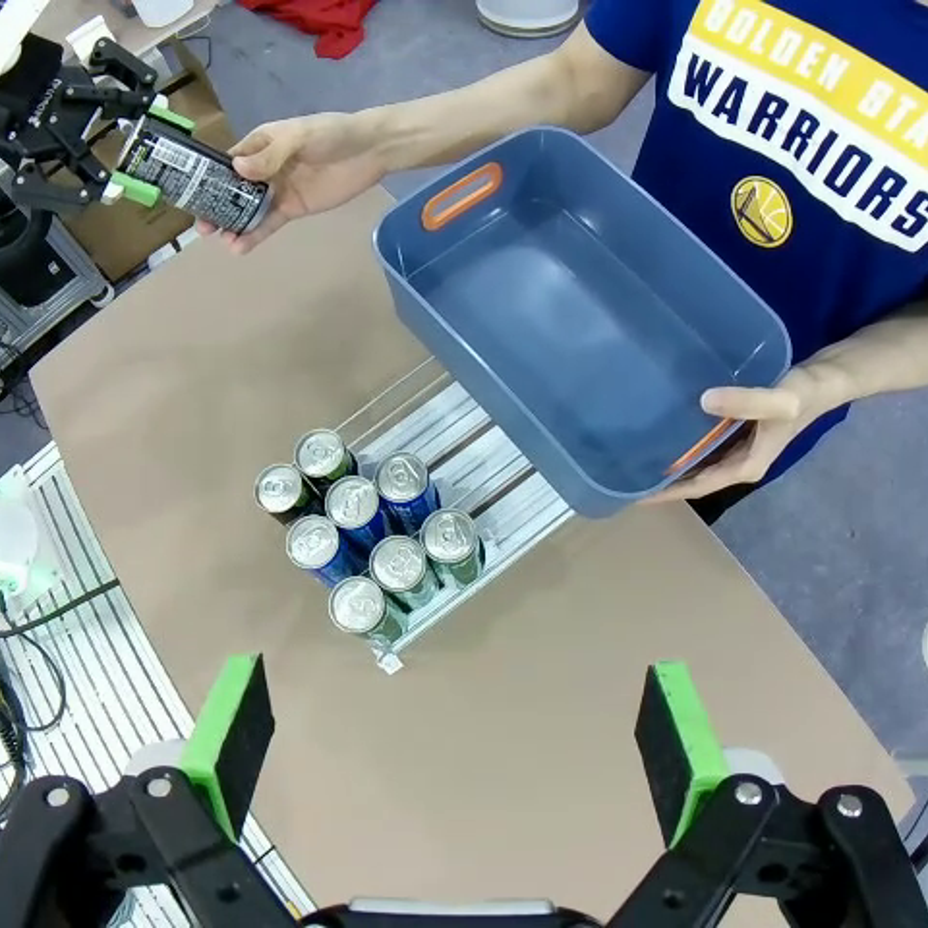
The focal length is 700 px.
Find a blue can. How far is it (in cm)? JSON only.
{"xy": [403, 482], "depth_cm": 65.2}
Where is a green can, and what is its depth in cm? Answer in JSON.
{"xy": [451, 540], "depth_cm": 62.9}
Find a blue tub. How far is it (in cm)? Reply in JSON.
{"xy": [571, 304], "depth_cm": 57.1}
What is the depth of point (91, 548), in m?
0.972
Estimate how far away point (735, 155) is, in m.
0.510
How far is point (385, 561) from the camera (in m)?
0.626
